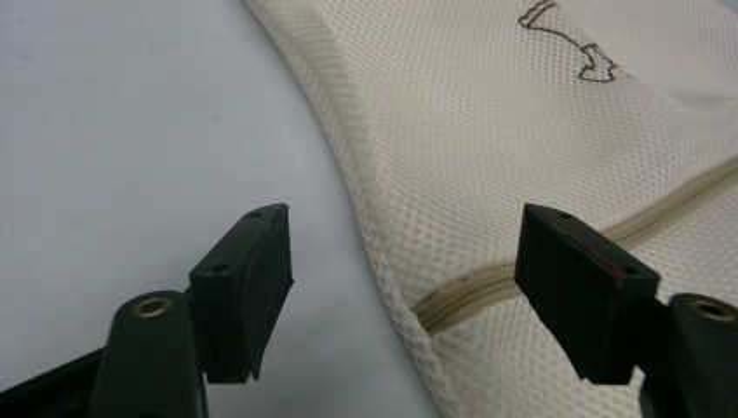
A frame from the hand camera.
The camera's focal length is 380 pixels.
pixel 30,180 or pixel 211,350 in front: pixel 211,350
pixel 75,131 vs pixel 629,319 farther: pixel 75,131
pixel 180,249 camera range: 0.125 meters
pixel 502,286 range from camera: 0.127 meters
